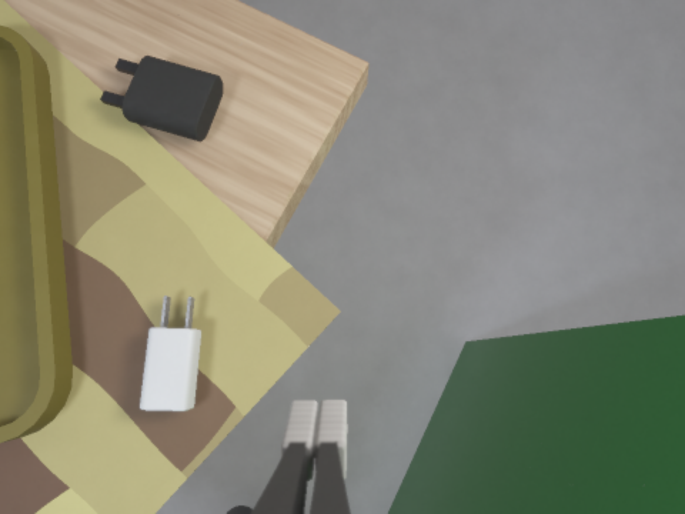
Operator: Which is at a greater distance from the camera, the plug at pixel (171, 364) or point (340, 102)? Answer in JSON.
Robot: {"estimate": "point (340, 102)"}
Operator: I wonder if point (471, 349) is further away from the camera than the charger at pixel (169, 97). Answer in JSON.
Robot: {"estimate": true}
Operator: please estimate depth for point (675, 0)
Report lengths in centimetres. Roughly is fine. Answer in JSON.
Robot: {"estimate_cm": 139}
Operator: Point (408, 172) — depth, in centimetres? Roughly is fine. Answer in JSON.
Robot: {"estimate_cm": 127}
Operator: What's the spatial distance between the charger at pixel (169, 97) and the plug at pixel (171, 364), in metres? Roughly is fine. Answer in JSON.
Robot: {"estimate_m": 0.15}
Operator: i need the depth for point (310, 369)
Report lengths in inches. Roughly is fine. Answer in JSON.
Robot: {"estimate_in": 46}
